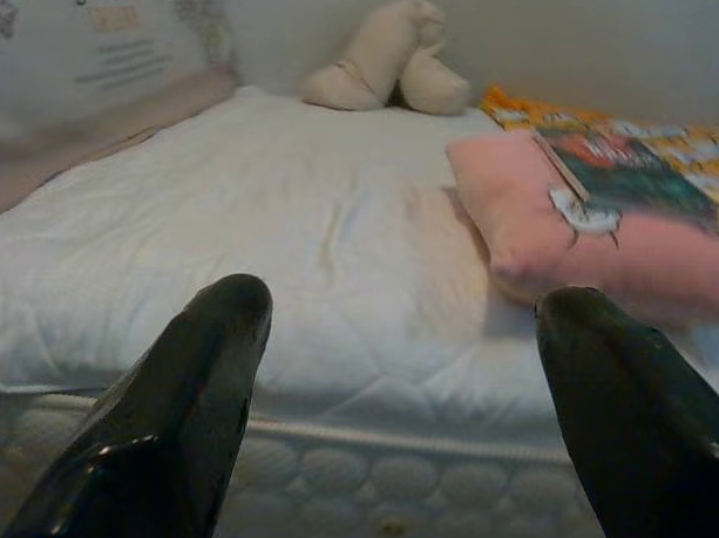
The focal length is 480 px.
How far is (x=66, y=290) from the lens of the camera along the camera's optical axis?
1.671 feet

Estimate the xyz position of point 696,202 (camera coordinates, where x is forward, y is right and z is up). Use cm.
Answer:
(51.4, 36.8, 7.3)

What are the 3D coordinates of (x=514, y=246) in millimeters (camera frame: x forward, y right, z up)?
(481, 156, 22)

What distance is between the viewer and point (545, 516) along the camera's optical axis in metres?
0.52

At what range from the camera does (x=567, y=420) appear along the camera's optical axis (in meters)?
0.09

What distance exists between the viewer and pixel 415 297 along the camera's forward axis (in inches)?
21.80

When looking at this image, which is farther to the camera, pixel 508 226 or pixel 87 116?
pixel 87 116

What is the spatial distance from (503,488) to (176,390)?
51.5 centimetres

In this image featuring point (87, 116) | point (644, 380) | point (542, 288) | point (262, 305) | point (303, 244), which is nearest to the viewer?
point (644, 380)

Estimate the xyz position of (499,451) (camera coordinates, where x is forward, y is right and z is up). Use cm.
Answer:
(48.2, 14.1, -18.6)

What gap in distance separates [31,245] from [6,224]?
8.3 cm

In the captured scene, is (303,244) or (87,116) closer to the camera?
(303,244)

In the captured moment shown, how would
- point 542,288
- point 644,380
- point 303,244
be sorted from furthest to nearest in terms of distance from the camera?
1. point 303,244
2. point 542,288
3. point 644,380

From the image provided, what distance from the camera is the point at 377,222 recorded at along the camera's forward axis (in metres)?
0.73

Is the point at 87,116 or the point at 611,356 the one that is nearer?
the point at 611,356

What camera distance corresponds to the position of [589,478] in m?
0.08

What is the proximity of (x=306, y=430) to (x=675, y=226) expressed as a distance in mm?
440

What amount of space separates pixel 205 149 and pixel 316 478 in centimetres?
71.3

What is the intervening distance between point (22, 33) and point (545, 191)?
0.81 metres

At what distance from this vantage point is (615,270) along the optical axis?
1.539 ft

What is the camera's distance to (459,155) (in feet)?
2.37

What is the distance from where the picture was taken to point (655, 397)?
0.06m

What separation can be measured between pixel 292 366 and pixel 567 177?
378 millimetres
